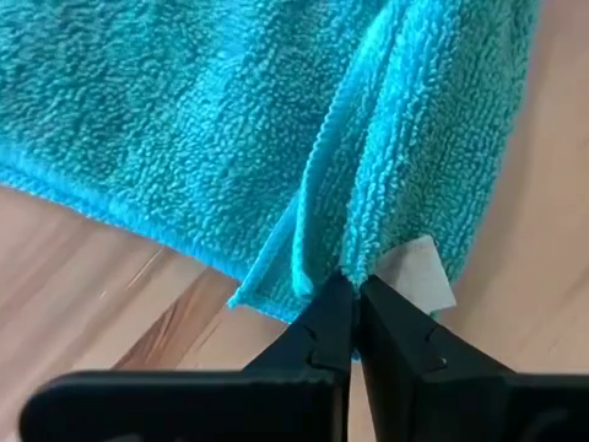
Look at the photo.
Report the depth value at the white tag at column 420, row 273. roughly 11.1 centimeters
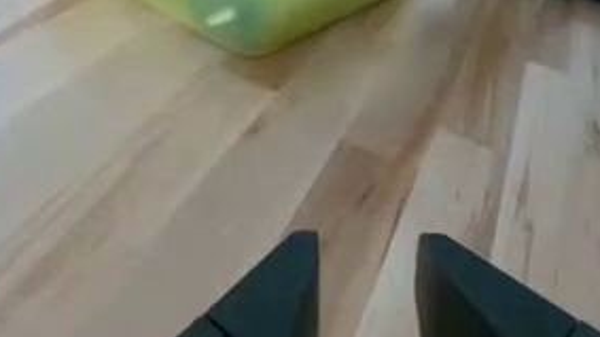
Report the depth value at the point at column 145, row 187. roughly 29.4 centimeters
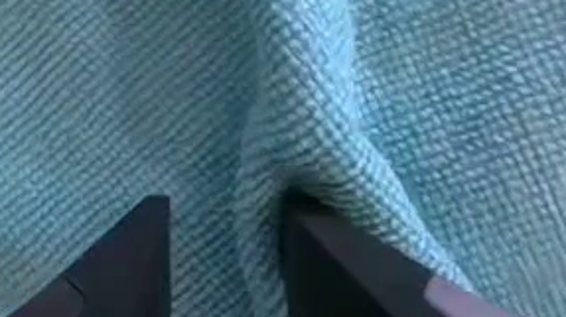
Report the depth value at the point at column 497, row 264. roughly 11.6 centimeters
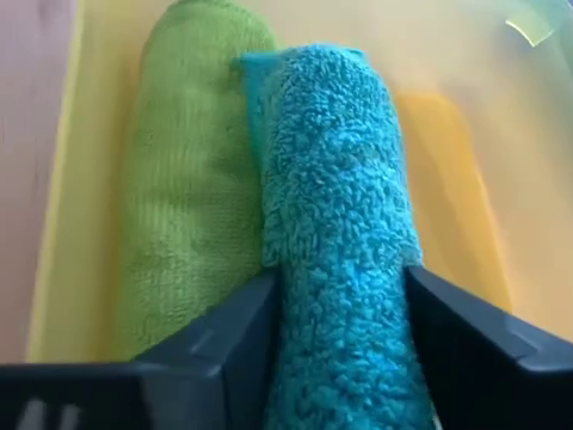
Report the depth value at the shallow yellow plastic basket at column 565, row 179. roughly 22.5 centimeters
